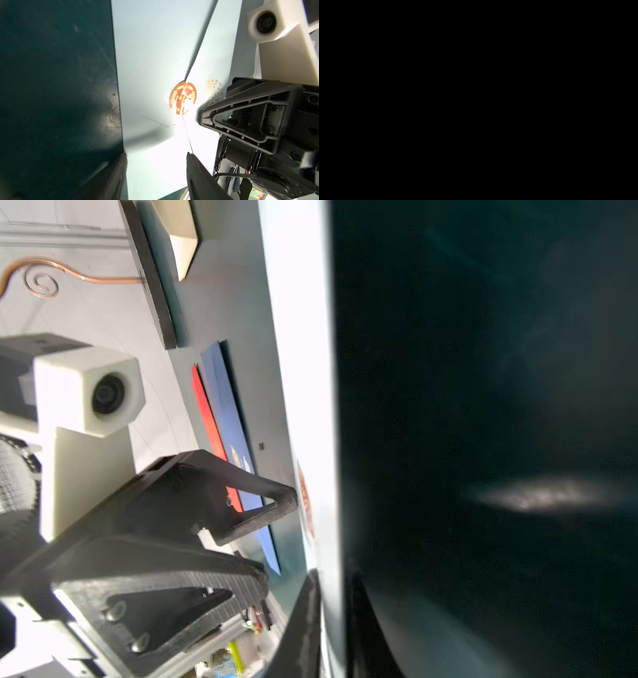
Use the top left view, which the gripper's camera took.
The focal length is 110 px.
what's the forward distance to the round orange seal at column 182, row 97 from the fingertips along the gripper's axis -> 4.2 centimetres
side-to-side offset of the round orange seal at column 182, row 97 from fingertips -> 2.6 centimetres to the right
